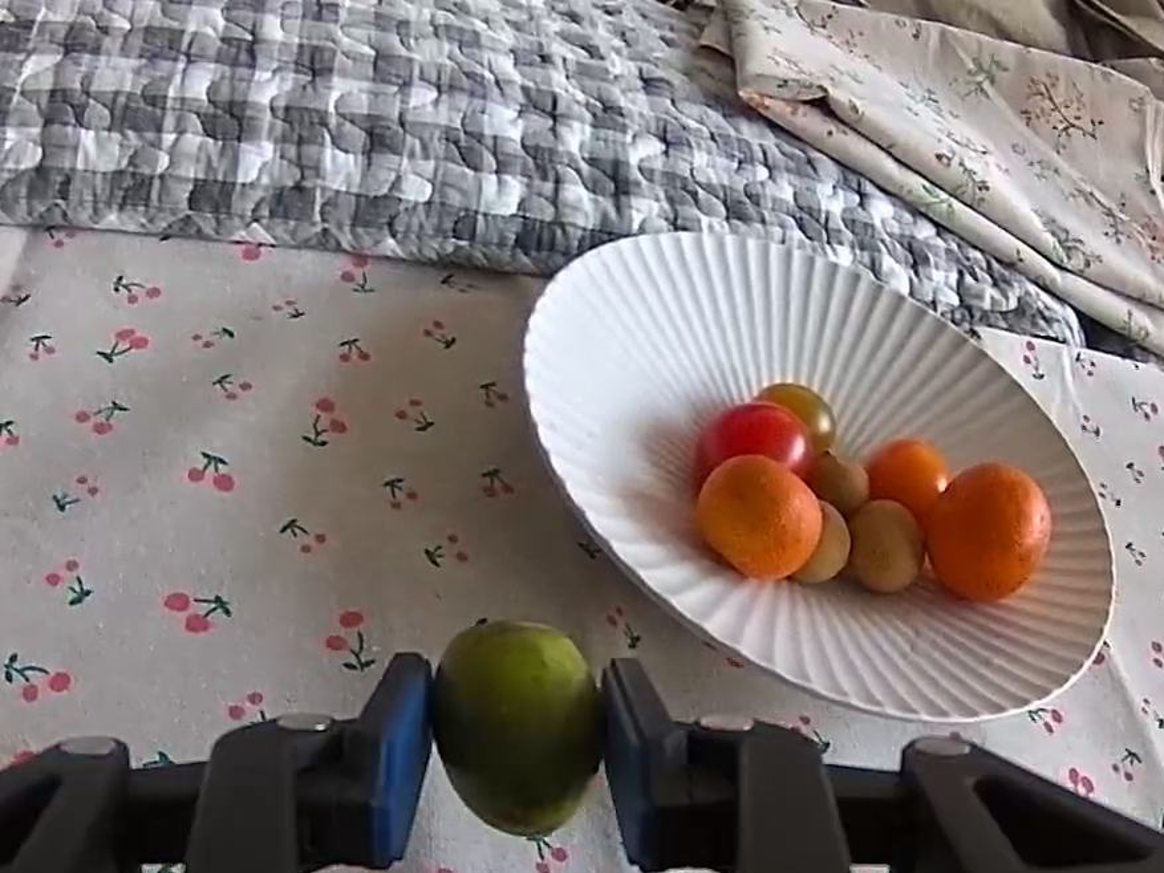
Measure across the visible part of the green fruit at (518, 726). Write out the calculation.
True size ~ 3.1 cm
Edges: (518, 621), (518, 835)
Size in pixels = 835 - 621 = 214 px
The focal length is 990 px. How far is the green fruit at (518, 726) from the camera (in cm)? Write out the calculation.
Depth = focal length * true size / size in pixels = 990 * 3.1 / 214 = 14.3 cm
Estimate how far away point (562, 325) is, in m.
0.32
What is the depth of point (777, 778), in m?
0.09
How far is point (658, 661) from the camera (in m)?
0.27
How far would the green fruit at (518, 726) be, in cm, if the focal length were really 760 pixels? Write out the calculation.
Depth = focal length * true size / size in pixels = 760 * 3.1 / 214 = 11.0 cm
